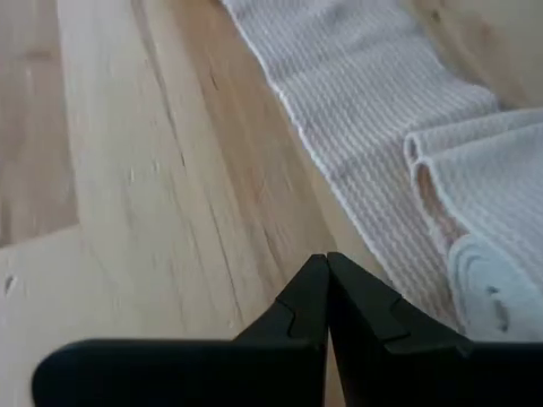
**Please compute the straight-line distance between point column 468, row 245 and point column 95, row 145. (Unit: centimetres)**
14.5

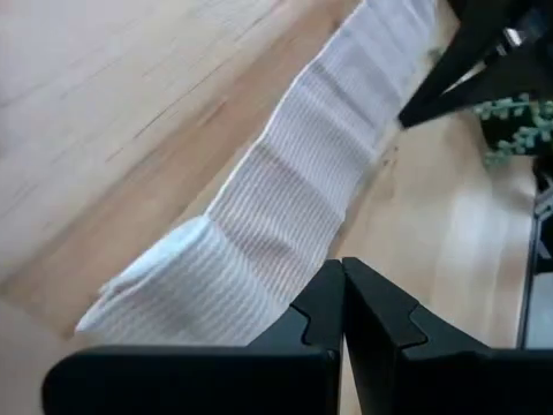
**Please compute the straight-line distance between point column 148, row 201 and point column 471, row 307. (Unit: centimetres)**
27.6

